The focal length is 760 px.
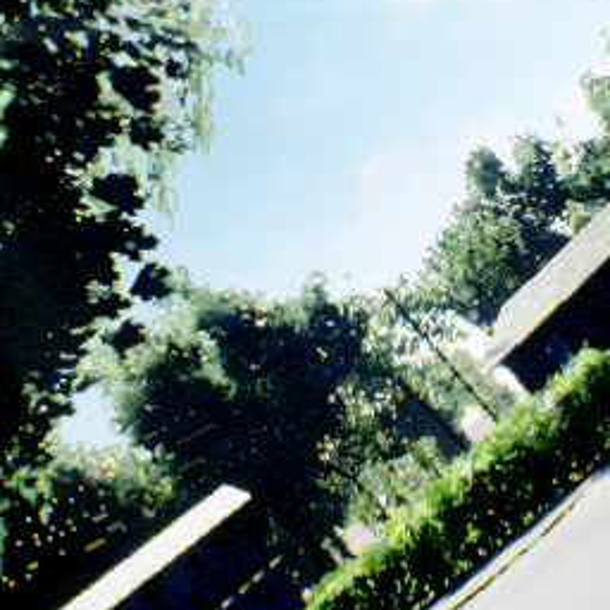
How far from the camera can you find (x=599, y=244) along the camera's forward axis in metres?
32.2

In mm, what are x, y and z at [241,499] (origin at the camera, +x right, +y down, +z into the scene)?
(-2962, 9821, 42173)

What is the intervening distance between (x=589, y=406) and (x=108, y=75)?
15.5 meters

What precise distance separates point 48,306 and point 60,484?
69388 millimetres

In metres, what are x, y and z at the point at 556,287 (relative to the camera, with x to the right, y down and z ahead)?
(11.51, -0.86, 33.64)

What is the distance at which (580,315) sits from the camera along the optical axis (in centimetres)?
3252

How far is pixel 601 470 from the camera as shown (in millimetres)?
18123

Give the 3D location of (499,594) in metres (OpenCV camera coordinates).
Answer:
(3.98, 5.73, 15.72)

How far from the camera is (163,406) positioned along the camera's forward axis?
7682 cm

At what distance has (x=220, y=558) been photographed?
46495mm

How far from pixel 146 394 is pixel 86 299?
65.3m

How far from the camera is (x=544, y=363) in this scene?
34.1 metres

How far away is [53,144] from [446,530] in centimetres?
1547

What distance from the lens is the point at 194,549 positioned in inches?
1645

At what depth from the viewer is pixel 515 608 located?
13448 millimetres

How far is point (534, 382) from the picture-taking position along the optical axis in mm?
34546

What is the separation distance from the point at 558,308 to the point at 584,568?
74.0 feet
